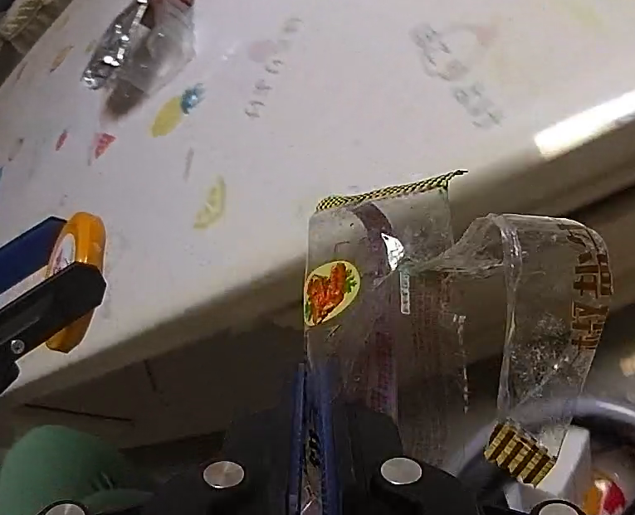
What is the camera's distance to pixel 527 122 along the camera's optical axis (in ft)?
0.69

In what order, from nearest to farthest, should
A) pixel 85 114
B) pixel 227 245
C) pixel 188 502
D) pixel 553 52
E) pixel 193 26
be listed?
pixel 188 502 → pixel 553 52 → pixel 227 245 → pixel 193 26 → pixel 85 114

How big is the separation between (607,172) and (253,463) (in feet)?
0.71

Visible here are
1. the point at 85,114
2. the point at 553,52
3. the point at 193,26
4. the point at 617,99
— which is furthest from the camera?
the point at 85,114

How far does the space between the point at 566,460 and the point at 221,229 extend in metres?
0.31

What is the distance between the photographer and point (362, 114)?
269 mm

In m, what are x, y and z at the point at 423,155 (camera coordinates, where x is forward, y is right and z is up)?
(0.238, 0.051, 0.049)

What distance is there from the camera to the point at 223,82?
0.36m

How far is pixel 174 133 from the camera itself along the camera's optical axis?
1.222ft

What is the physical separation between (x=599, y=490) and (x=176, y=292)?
15.92 inches

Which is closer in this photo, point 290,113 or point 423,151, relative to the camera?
point 423,151

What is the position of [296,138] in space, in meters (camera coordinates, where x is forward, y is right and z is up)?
(0.292, -0.012, 0.070)

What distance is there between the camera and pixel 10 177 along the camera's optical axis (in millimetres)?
605

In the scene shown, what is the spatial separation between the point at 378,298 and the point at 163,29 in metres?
0.38

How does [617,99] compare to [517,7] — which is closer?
[617,99]

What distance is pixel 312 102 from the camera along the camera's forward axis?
0.29 meters

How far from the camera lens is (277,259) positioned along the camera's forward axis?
273mm

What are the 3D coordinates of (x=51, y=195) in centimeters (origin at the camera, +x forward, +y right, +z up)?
(48.8, -28.3, 6.6)

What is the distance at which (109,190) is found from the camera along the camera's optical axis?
40.7 centimetres

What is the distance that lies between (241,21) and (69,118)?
28.1 cm

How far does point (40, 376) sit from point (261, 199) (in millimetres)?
279

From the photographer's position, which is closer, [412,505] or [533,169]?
[412,505]

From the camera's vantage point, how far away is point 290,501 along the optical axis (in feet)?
0.24
